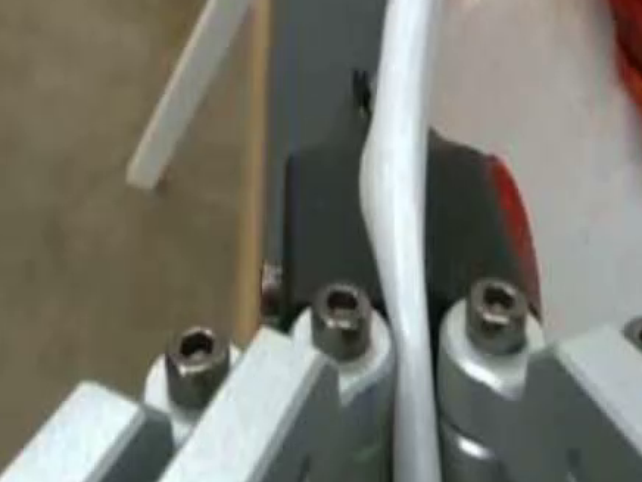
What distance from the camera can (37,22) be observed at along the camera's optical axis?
133.2cm

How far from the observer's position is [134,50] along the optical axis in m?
1.399

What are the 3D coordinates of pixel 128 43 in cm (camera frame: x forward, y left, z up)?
(140.0, 38.8, 29.8)

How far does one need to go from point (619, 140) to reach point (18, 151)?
119.2 cm

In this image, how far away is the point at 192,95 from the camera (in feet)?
3.672

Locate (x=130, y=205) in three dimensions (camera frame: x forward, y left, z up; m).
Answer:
(1.265, 0.341, 0.049)

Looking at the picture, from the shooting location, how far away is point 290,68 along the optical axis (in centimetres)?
51.3

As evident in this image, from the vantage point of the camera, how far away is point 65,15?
4.482 feet

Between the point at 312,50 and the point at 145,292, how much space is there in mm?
759

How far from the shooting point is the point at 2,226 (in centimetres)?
115.1

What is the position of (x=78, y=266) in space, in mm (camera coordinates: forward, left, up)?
(1181, 402, -29)

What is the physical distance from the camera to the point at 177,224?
1.289m

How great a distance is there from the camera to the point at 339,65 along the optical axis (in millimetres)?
540

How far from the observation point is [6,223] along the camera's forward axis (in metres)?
1.157
